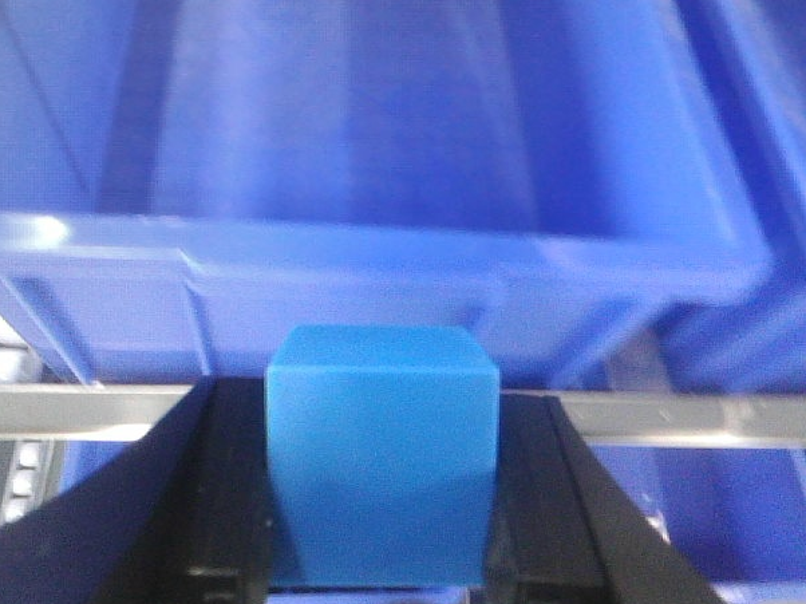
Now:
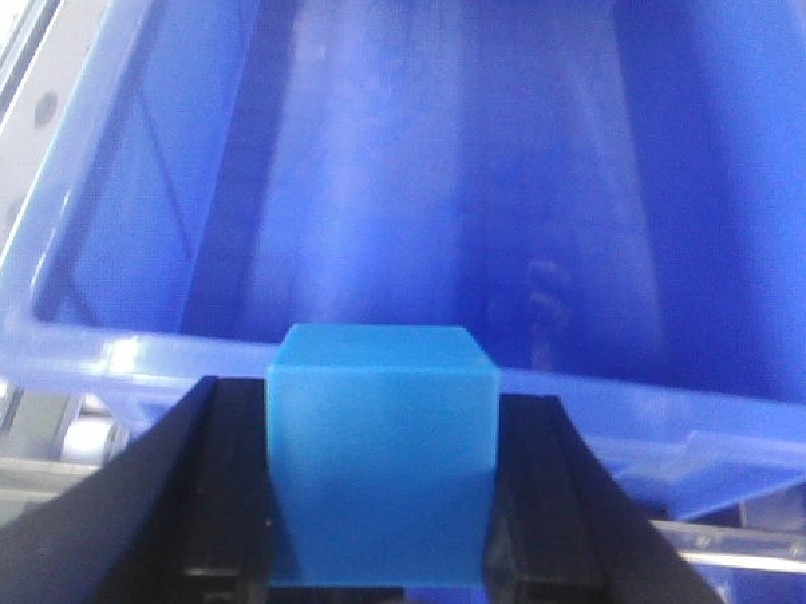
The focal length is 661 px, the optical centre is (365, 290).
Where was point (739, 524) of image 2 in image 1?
[610, 388]
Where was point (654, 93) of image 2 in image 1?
[521, 18]
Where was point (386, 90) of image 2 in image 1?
[273, 33]
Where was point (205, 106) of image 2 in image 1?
[86, 46]
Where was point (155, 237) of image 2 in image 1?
[40, 163]
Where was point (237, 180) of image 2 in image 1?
[131, 122]
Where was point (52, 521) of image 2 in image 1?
on the gripper
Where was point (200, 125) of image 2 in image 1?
[82, 64]
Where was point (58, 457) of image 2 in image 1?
out of view
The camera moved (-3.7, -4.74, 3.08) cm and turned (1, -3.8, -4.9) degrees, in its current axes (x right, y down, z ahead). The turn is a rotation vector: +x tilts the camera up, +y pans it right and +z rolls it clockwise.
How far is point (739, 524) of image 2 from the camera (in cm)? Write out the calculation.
In image 1: (610, 388)
Lens distortion: small
Corrected for the turn = (610, 388) rotated by (-1, 3.8, 4.9) degrees = (652, 426)
Shift in y = 426 - 524 = -98 px
Pixels from centre = 426 - 290 = 136 px
Depth = (focal length * move down - pixels from centre * move ahead) / shift = (661 * (-4.74) - 136 * 3.08) / (-98) = (-3133.14 - 418.88) / (-98) = -3552.02 / (-98) = 36.2 cm
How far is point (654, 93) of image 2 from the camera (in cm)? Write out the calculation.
In image 1: (521, 18)
Lens distortion: small
Corrected for the turn = (521, 18) rotated by (-1, 3.8, 4.9) degrees = (589, 43)
Shift in x = 589 - 654 = -65 px
Pixels from centre = 589 - 365 = 224 px
Depth = (focal length * move right - pixels from centre * move ahead) / shift = (661 * (-3.7) - 224 * 3.08) / (-65) = (-2445.7 - 689.92) / (-65) = -3135.62 / (-65) = 48.2 cm
